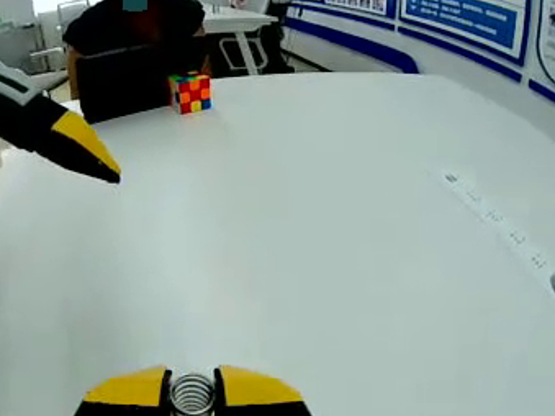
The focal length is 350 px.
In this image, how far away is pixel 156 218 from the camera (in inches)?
12.46

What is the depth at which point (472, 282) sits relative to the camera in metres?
0.281

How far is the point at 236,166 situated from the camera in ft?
1.326

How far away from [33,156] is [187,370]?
15.79 inches

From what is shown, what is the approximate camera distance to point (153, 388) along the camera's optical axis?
0.080 meters

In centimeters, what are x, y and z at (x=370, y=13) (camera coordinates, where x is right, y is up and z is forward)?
(92.4, 168.5, 267.0)

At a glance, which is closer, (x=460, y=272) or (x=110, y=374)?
(x=110, y=374)

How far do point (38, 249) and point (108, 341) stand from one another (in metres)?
0.132

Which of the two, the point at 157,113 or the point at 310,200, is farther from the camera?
the point at 157,113

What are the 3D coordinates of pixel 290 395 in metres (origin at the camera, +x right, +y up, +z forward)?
(0.006, -0.051, 0.086)

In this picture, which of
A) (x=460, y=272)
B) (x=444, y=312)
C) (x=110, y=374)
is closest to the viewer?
(x=110, y=374)

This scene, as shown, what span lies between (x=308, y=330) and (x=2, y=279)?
0.850 ft

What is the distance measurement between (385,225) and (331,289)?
108 millimetres

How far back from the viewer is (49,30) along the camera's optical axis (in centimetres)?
319.9

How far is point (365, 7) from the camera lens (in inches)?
106.17

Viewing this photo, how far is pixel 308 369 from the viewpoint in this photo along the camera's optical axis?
0.685ft

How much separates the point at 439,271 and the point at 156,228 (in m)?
0.266

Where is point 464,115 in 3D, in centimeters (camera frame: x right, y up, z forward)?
(42.3, 19.5, 66.6)

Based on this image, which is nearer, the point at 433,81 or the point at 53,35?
the point at 433,81

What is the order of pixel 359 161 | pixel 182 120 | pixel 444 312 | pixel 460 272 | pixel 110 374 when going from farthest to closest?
1. pixel 182 120
2. pixel 359 161
3. pixel 460 272
4. pixel 444 312
5. pixel 110 374

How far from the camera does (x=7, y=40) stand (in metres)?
2.588

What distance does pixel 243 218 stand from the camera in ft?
1.076

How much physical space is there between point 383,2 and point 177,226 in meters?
2.963
